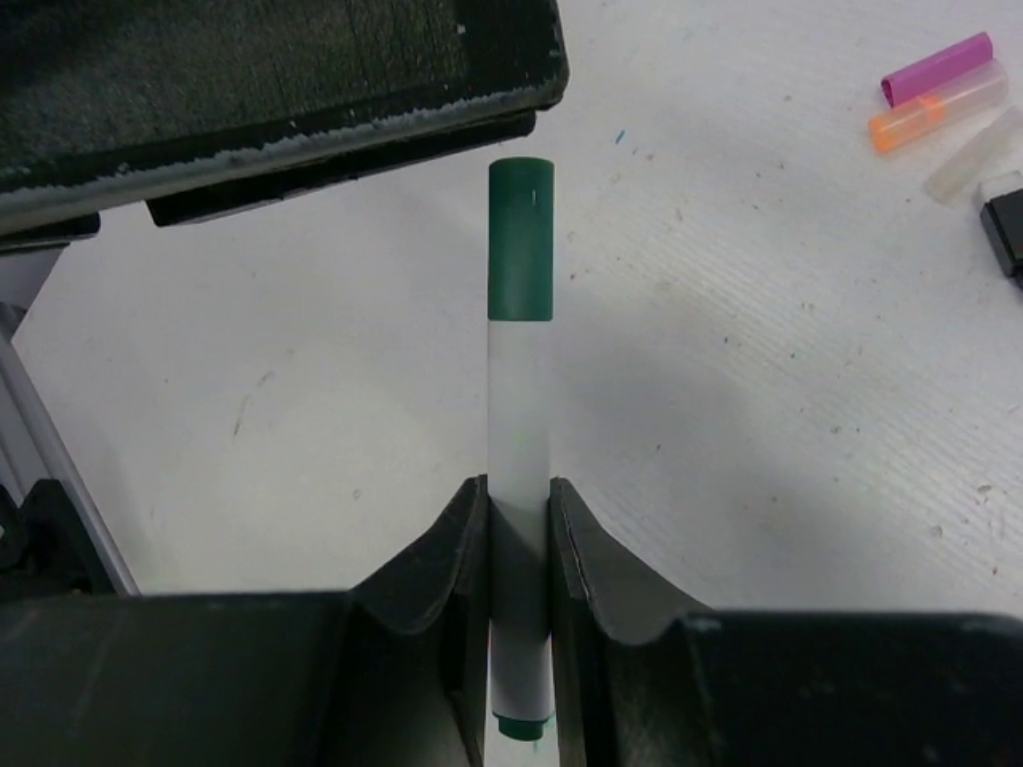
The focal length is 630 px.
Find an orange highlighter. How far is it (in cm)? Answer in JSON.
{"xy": [979, 88], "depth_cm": 20.5}
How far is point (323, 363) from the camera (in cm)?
32.5
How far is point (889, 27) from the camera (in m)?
0.225
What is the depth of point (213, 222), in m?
0.392
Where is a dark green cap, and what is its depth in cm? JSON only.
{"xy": [520, 291], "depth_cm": 11.7}
